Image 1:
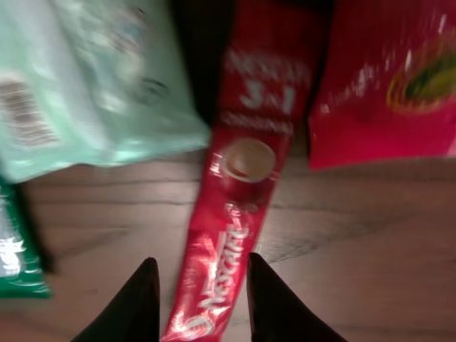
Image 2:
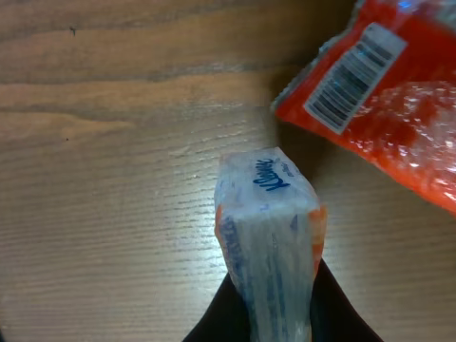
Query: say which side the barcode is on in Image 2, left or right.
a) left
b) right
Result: b)
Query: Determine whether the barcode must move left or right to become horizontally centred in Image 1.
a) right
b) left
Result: a)
